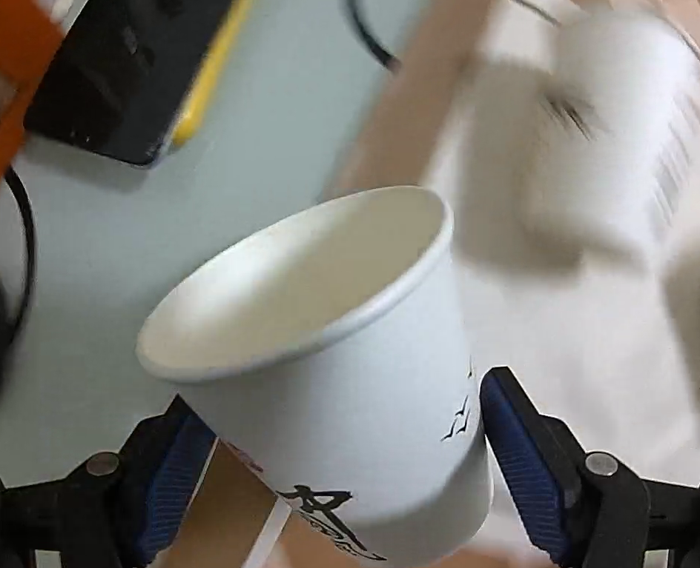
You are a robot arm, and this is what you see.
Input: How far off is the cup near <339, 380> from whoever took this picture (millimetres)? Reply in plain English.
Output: The camera is separated from the cup near <339, 380> by 67 millimetres.
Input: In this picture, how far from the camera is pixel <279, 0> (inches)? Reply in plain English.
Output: Measured from the camera, pixel <279, 0> is 9.2 inches away.
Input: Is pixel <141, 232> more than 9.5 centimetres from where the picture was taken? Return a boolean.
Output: true
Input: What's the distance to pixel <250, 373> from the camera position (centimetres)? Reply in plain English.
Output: The distance between the lens and pixel <250, 373> is 6.5 centimetres.
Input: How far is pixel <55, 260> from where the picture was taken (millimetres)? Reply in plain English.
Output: Relative to the camera, pixel <55, 260> sits at a depth of 219 millimetres.
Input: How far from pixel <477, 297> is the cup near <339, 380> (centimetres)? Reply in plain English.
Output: The vector from the cup near <339, 380> to pixel <477, 297> has a length of 16.8 centimetres.
